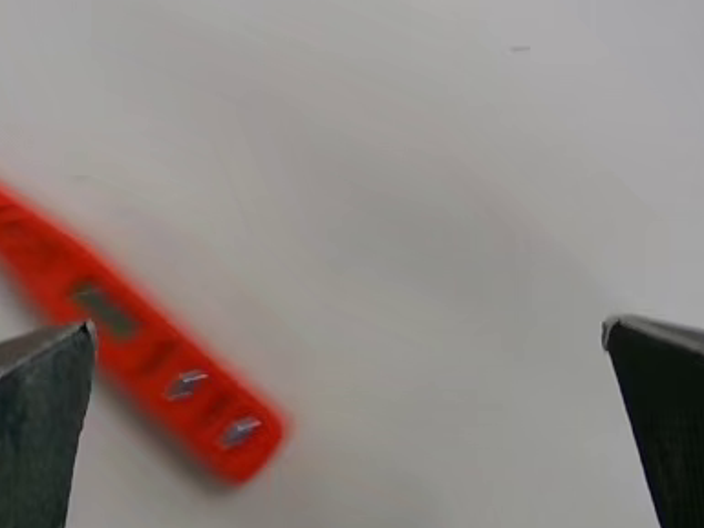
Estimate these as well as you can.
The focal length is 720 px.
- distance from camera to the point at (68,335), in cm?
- 8.6 cm.
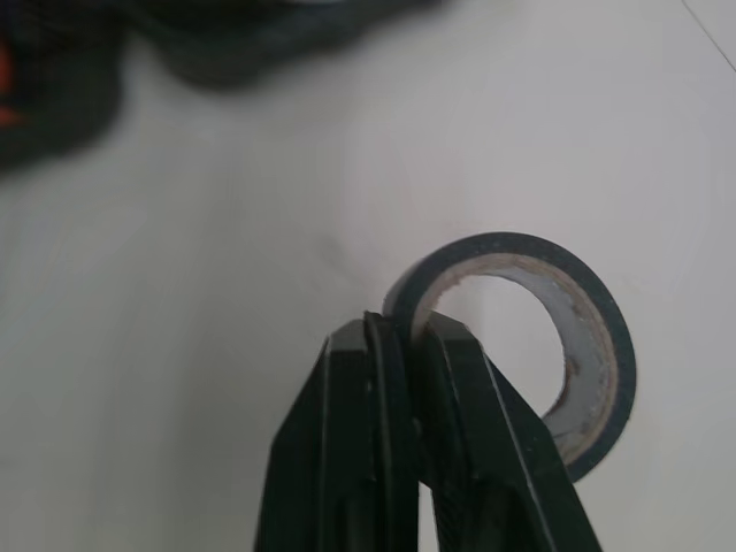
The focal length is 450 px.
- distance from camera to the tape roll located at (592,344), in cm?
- 8.9 cm.
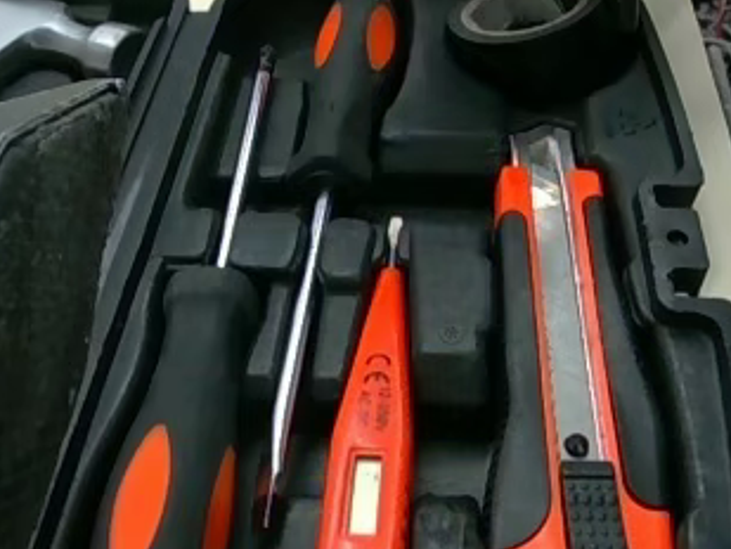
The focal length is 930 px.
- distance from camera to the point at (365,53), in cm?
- 28.1 cm.
